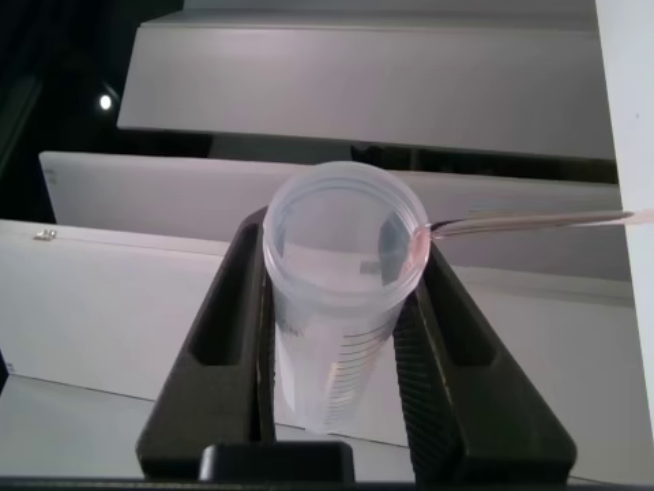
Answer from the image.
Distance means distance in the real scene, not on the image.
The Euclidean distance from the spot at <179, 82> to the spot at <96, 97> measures 1700 mm.
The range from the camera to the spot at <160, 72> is 1544 mm.
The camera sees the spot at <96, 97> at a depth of 2826 mm.
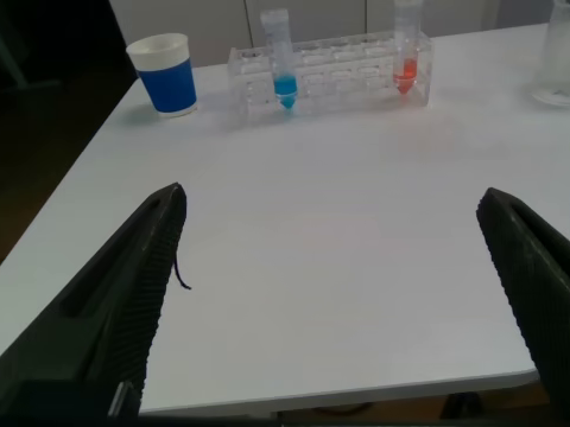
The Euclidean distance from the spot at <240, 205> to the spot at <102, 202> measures 149 mm.
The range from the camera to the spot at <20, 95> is 2822 mm.
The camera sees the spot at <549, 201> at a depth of 316 mm.
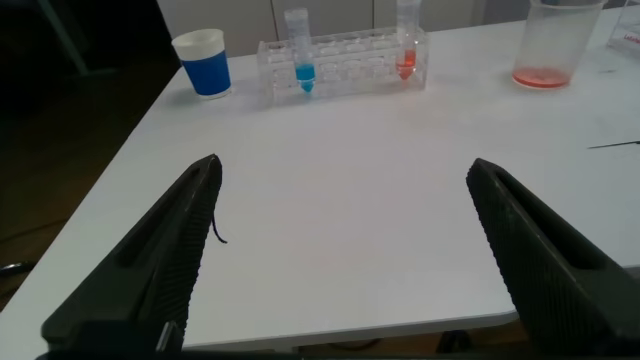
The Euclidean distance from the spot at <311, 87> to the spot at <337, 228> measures 255 mm.
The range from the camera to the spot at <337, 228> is 293 mm.
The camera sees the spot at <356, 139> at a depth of 396 mm.
